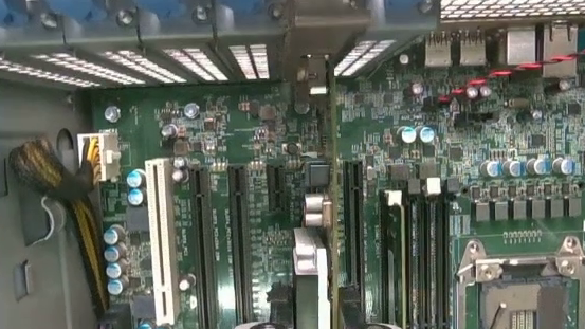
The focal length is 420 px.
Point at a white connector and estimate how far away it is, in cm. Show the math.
Location: (159, 167)
Edges: (158, 158), (166, 322)
Apparent size = √((166 - 158)² + (322 - 158)²) = 164 px
True size ≈ 8.5 cm
Depth = focal length × true size / apparent size = 420 × 8.5 / 164 = 21.8 cm
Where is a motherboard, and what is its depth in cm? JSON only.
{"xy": [469, 172], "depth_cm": 22.9}
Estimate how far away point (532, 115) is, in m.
0.23
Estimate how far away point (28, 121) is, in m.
0.17
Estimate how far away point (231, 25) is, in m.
0.12
